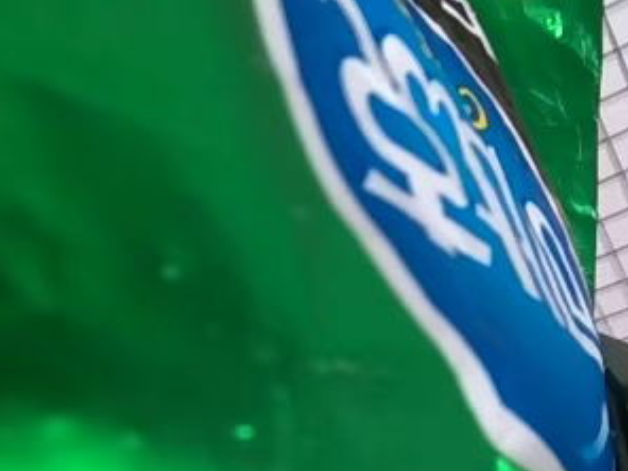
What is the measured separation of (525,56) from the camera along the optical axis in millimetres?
104

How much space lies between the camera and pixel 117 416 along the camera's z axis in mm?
43

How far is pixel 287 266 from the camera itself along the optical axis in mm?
50

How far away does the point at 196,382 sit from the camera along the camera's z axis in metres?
0.045

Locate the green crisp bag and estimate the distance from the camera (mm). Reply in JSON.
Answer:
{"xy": [45, 327], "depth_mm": 42}

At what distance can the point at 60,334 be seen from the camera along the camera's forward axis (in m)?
0.042

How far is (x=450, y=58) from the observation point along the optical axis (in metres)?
0.080

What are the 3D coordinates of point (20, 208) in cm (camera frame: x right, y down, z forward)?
(-1.4, -0.1, 4.3)

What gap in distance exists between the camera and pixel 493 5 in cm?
10.5

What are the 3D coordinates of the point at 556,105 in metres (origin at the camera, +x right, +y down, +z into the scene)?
(0.031, -0.016, 0.105)

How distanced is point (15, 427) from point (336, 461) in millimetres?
19

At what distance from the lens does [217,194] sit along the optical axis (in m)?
0.049

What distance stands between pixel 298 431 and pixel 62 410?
13 millimetres

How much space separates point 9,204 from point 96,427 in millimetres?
12
